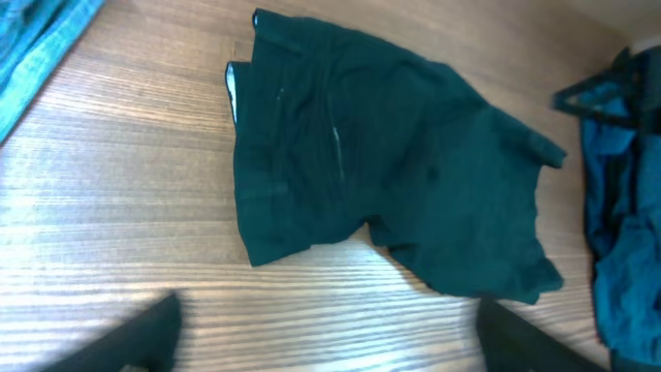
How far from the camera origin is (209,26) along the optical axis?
0.326 m

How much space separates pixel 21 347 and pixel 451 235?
0.424 metres

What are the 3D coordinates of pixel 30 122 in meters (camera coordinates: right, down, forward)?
(-0.228, -0.049, 0.251)

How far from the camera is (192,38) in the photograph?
31.6cm

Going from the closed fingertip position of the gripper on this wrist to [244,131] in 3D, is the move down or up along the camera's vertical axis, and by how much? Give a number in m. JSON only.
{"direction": "up", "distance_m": 0.086}

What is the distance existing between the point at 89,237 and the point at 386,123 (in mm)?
314

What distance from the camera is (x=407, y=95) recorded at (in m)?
0.416

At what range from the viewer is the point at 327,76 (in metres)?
0.367

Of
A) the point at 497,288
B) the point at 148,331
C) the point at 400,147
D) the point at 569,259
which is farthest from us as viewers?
the point at 569,259

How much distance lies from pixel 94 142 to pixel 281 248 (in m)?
0.181

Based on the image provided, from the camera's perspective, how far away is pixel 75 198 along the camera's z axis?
10.12 inches

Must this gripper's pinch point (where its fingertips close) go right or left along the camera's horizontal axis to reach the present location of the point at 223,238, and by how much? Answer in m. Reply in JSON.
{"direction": "left", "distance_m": 0.098}

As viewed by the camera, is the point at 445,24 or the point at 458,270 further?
the point at 445,24

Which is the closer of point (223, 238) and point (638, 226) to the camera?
point (223, 238)

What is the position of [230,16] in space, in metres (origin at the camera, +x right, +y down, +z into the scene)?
(-0.102, -0.173, 0.338)

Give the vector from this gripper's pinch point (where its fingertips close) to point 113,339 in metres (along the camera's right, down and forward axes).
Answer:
(-0.043, -0.003, -0.028)

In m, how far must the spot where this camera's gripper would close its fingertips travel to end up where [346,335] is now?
0.283

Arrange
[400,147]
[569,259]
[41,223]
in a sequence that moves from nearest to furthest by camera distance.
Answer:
1. [41,223]
2. [400,147]
3. [569,259]

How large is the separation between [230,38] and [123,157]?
0.508 ft

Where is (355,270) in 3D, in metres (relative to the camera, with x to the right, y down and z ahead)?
(0.026, 0.091, 0.366)

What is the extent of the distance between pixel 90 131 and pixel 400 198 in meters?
0.311

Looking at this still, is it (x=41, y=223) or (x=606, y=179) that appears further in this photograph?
(x=606, y=179)

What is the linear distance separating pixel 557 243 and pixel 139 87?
630 millimetres

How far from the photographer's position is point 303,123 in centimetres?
35.3

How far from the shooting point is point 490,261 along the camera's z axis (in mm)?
454

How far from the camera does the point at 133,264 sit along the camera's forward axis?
0.270 meters

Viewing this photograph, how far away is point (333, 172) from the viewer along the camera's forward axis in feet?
1.185
